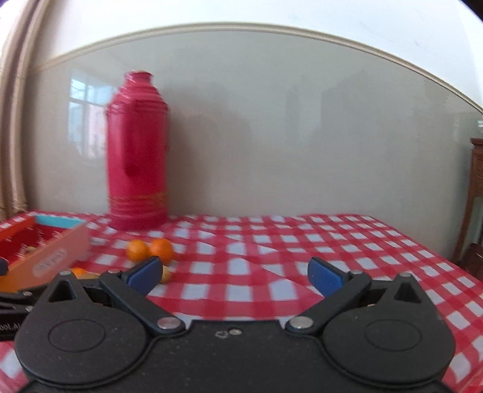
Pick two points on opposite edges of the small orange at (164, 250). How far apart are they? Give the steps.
Physical size ≈ 3.8 cm
Opposite edges: (151, 241), (173, 257)
Size in the image = sqrt((173 - 151)^2 + (257 - 241)^2) = 27 px
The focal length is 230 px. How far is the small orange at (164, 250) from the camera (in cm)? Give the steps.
Distance from the camera = focal length * physical size / size in the image = 230 * 3.8 / 27 = 32.4 cm
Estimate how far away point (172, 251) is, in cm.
30.1
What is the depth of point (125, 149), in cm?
37.3
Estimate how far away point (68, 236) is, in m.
0.261
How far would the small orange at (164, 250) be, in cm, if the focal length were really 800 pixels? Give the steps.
Distance from the camera = focal length * physical size / size in the image = 800 * 3.8 / 27 = 112.6 cm
